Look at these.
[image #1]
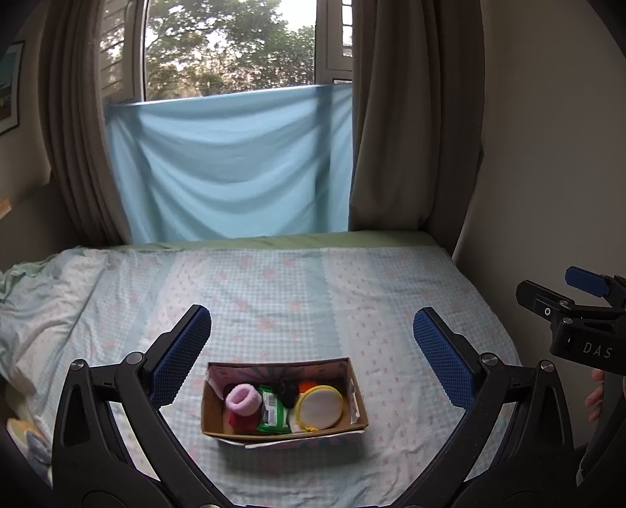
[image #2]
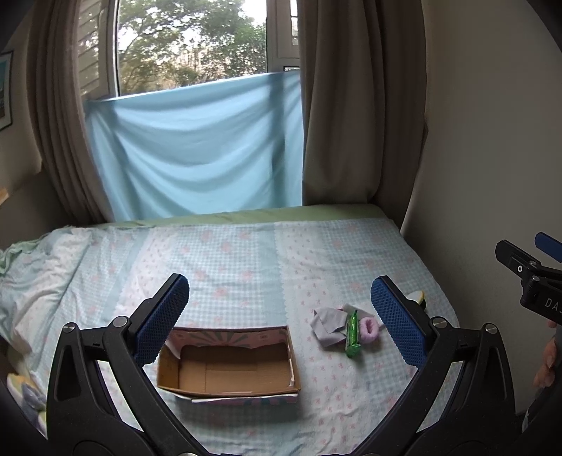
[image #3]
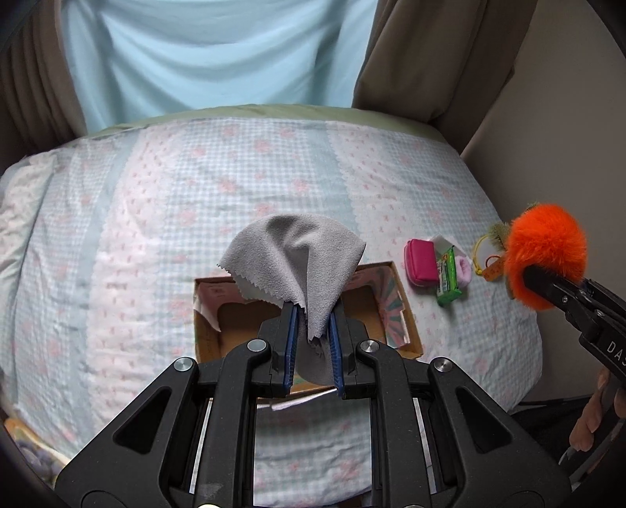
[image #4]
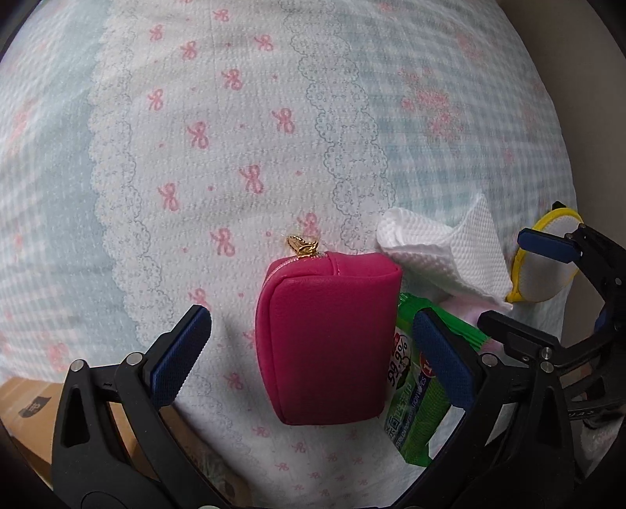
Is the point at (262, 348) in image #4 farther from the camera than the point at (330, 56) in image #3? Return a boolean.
false
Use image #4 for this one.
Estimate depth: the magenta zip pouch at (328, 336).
100mm
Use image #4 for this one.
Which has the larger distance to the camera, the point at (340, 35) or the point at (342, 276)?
the point at (340, 35)
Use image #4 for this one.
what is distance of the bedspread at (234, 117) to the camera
116mm
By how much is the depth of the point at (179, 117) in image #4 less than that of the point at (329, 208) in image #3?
434mm
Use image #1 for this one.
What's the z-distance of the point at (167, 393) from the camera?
67mm
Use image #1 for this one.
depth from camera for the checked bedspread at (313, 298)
750mm
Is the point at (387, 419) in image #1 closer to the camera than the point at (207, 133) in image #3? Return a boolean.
true
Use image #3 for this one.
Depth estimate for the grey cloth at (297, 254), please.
115mm
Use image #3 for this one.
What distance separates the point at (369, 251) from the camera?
507mm
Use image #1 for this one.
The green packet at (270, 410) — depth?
405mm
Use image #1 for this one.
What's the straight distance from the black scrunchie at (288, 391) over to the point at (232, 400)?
120mm
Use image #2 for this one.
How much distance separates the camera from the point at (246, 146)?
1073mm
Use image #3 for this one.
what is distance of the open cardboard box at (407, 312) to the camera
352mm
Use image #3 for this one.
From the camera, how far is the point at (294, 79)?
853mm
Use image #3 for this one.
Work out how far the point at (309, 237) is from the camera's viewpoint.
115mm
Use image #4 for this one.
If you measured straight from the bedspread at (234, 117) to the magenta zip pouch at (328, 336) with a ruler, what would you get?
122mm
